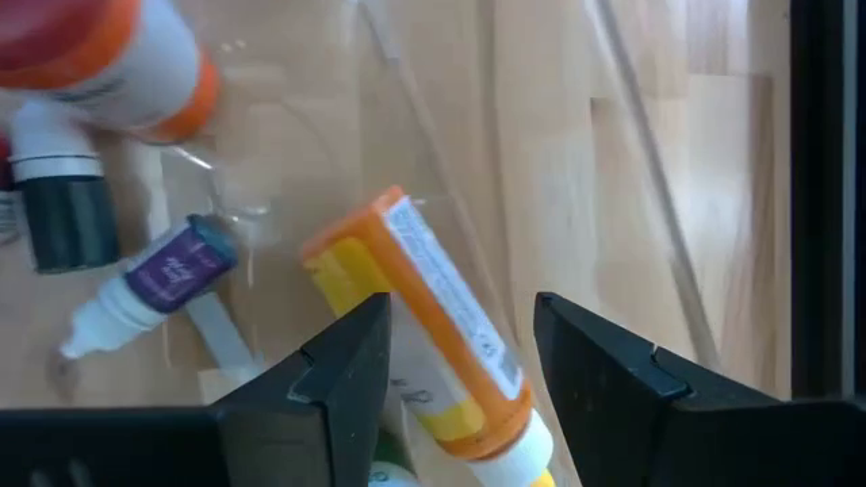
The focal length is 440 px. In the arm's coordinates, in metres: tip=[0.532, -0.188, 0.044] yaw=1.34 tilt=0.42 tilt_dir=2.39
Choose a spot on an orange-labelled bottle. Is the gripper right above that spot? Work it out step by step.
Orange-labelled bottle: pixel (432, 337)
Spot straight below the gripper: (461, 311)
Gap right in the picture ≈ -0.009 m
Gap up in the picture ≈ -0.007 m
Picture right, in the arm's axes = (cos(yaw), sin(yaw)) = (cos(1.34), sin(1.34)) = (0.229, 0.973)
Picture up, in the arm's axes = (-sin(yaw), cos(yaw)) = (-0.973, 0.229)
Move = gap right × picture right + gap up × picture up = -0.009 × (0.229, 0.973) + (-0.007) × (-0.973, 0.229) = (0.005, -0.010) m
Goal = tip + move = (0.532, -0.188) + (0.005, -0.010) = (0.537, -0.198) m
Length of the move = √(0.005² + (-0.010)²) = 0.011 m
Lined up (within 0.02 m)? 0.011 < 0.02, so yes
